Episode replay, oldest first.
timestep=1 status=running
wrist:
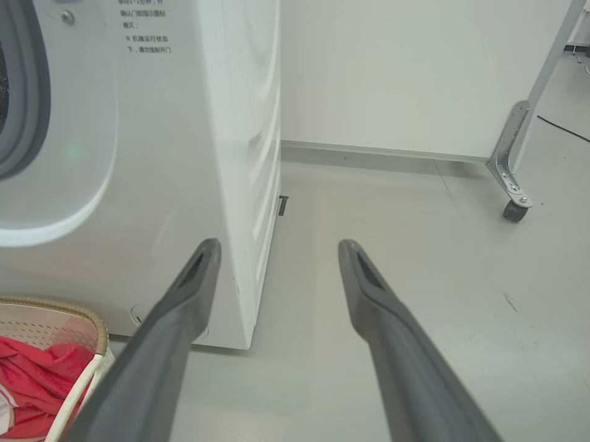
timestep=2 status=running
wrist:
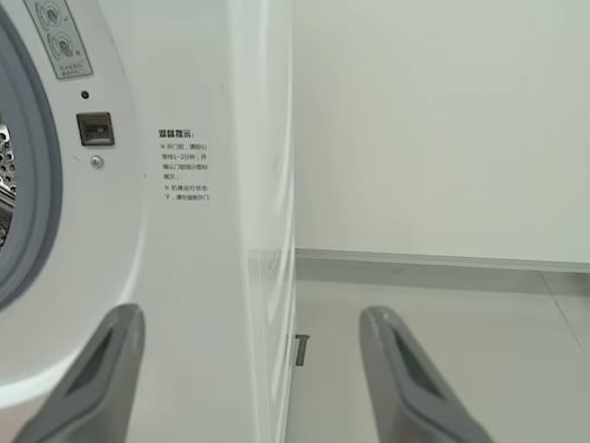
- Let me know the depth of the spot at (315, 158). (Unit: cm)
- approximately 94.8 centimetres
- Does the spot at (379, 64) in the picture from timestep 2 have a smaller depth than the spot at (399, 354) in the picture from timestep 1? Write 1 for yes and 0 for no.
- 0
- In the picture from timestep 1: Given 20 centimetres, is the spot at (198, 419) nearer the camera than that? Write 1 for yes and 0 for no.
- 0
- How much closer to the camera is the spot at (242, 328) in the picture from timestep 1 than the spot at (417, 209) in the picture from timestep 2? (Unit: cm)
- 57.0 centimetres
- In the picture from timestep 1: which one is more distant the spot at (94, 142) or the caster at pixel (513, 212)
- the caster at pixel (513, 212)
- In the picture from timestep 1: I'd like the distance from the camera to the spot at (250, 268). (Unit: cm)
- approximately 40.0 centimetres
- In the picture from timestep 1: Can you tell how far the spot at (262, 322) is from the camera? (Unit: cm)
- approximately 49.5 centimetres
